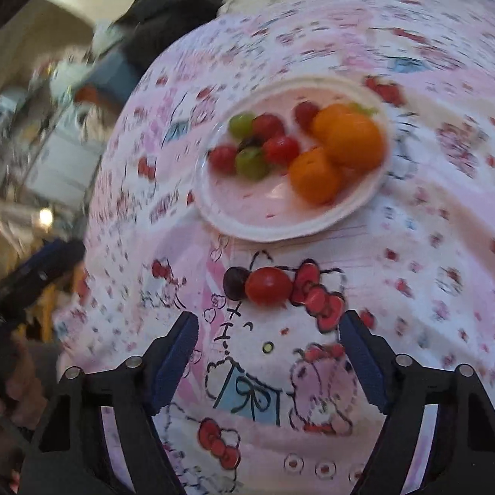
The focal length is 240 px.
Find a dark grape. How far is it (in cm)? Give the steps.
Pixel: (235, 283)
Opposite edges: (232, 300), (238, 266)
Apparent span = sqrt((238 - 232)^2 + (300 - 266)^2) = 35 px
Actual span ≈ 2.8 cm
Distance from the camera = focal length * actual span / apparent span = 240 * 2.8 / 35 = 19.2 cm
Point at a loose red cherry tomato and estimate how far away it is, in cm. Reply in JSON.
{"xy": [269, 286], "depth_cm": 16.2}
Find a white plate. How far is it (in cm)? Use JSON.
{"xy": [240, 213], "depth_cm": 20.9}
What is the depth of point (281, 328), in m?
0.160
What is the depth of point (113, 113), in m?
0.401
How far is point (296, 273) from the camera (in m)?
0.179
